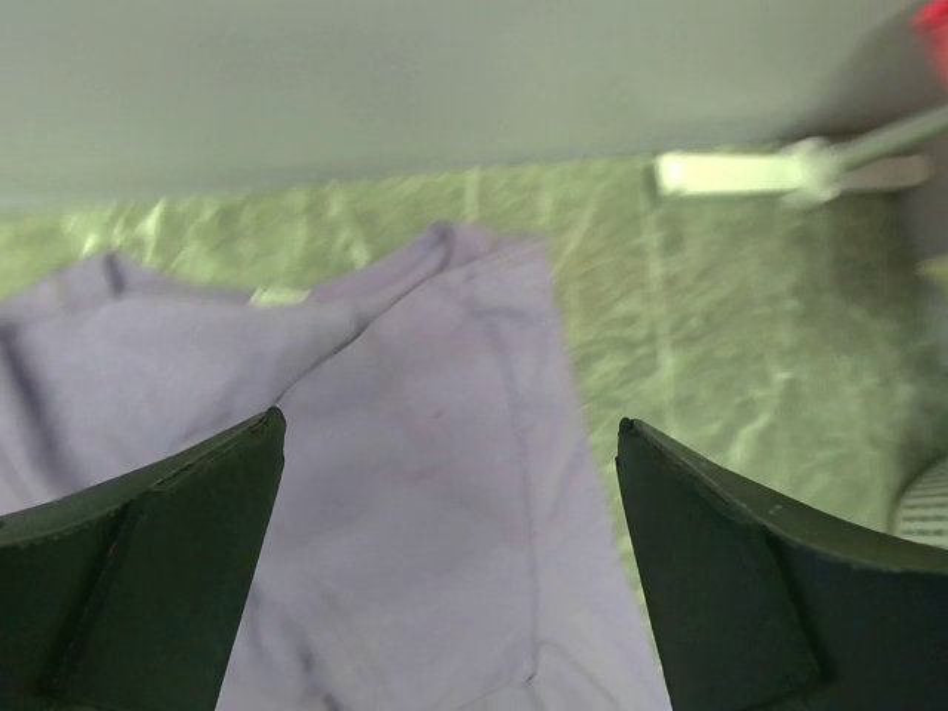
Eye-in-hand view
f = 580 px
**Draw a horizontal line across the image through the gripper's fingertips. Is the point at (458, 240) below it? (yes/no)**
no

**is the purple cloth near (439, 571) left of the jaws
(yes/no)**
yes

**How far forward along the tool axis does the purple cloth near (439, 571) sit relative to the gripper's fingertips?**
about 2.8 centimeters

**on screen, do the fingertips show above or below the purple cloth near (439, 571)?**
above

